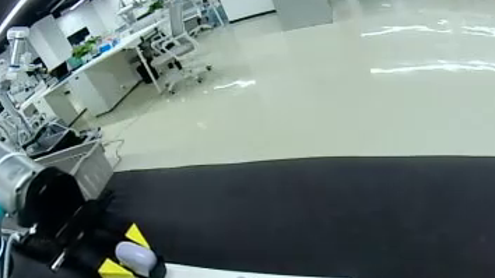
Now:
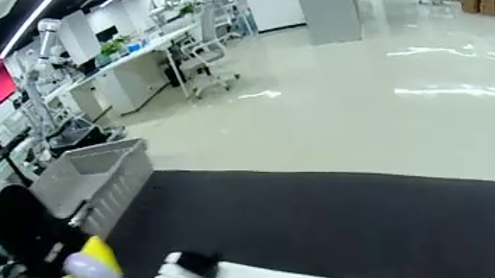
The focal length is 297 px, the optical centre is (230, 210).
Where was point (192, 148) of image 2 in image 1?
[167, 144]
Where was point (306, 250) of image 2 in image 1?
[253, 246]
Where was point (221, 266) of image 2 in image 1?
[168, 267]
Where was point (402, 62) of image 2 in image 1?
[374, 41]
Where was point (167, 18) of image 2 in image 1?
[136, 16]
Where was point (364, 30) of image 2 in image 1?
[335, 12]
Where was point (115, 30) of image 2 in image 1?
[86, 31]
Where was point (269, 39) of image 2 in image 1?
[239, 29]
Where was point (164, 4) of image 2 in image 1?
[132, 2]
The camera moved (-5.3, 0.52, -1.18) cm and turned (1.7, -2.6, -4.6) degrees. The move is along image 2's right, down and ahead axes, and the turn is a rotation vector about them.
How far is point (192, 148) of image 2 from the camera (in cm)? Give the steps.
In image 1: (167, 144)
Lens distortion: small
Corrected for the turn = (167, 144) rotated by (-1.7, 2.6, 4.6) degrees = (186, 149)
Disparity in x = 186 - 192 = -6 px, too small to triangulate
Estimated depth ~ 234.5 cm
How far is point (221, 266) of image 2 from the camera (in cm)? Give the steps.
In image 1: (168, 267)
Lens distortion: small
Corrected for the turn = (168, 267) rotated by (-1.7, 2.6, 4.6) degrees = (177, 271)
Disparity in x = 177 - 221 = -44 px
Pixels from centre = 177 - 230 = -53 px
Depth = (focal length * move right - pixels from centre * move ahead) / disparity = (297 * (-5.3) - (-53) * (-1.18)) / (-44) = (-1574.1 - 62.54) / (-44) = -1636.64 / (-44) = 37.2 cm
